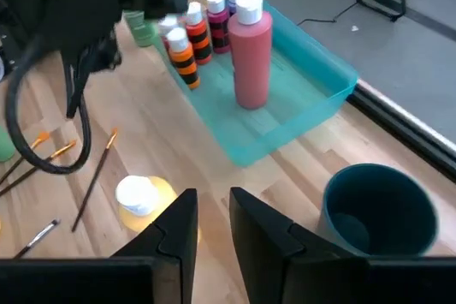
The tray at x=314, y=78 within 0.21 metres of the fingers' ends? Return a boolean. False
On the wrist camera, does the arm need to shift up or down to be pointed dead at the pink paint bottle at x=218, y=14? Up
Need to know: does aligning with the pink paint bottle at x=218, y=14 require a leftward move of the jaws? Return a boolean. False
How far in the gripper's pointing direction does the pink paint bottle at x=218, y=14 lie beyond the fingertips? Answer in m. 0.373 metres
